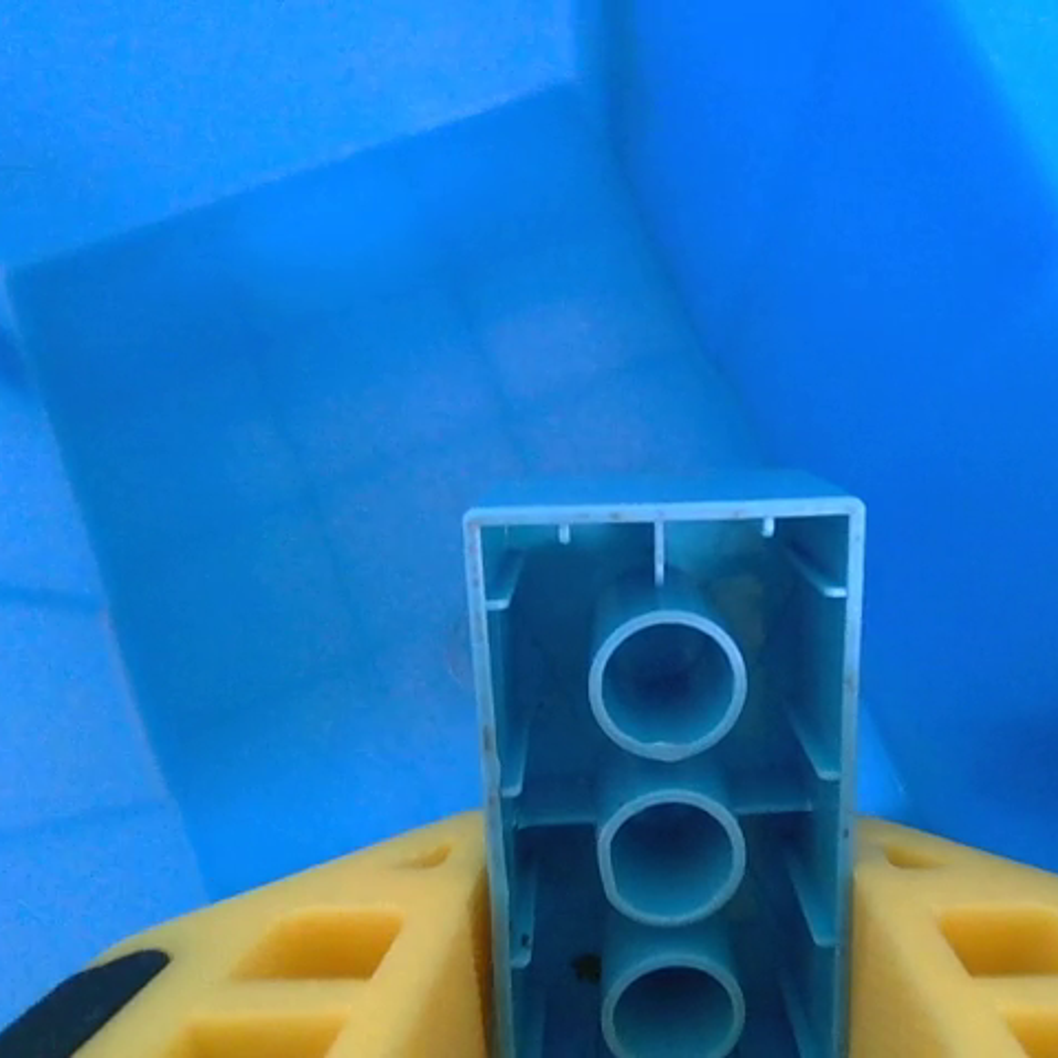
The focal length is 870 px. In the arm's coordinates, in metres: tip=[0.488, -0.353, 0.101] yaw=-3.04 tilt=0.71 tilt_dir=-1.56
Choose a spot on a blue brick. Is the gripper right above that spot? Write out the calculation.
Blue brick: pixel (668, 728)
Where the gripper would land: (667, 859)
Offset right in the image ≈ -0.001 m
Offset up in the image ≈ 0.014 m
Image right, in the arm's axes = (cos(yaw), sin(yaw)) = (cos(-3.04), sin(-3.04)) = (-0.995, -0.101)
Image up, in the arm's axes = (-sin(yaw), cos(yaw)) = (0.101, -0.995)
Move = offset right × image right + offset up × image up = -0.001 × (-0.995, -0.101) + 0.014 × (0.101, -0.995) = (0.002, -0.014) m
Goal = tip + move = (0.488, -0.353) + (0.002, -0.014) = (0.490, -0.367) m
Distance to move = √(0.002² + (-0.014)²) = 0.014 m
Lined up (within 0.02 m)? 0.014 < 0.02, so yes
